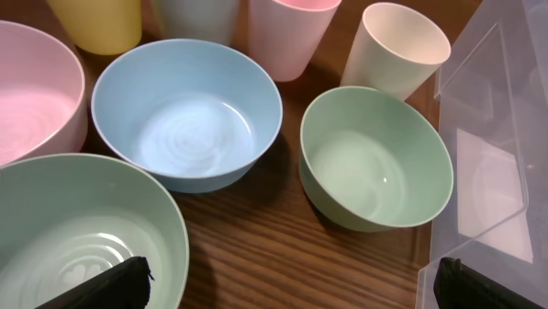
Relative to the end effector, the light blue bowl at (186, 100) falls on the left.
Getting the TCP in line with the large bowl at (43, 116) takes one hundred eighty-one millimetres to the left and eleven millimetres up.
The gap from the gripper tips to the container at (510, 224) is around one hundred fourteen millimetres.
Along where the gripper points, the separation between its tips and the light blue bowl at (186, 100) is one hundred seventy-eight millimetres.
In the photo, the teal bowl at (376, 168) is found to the right of the gripper.
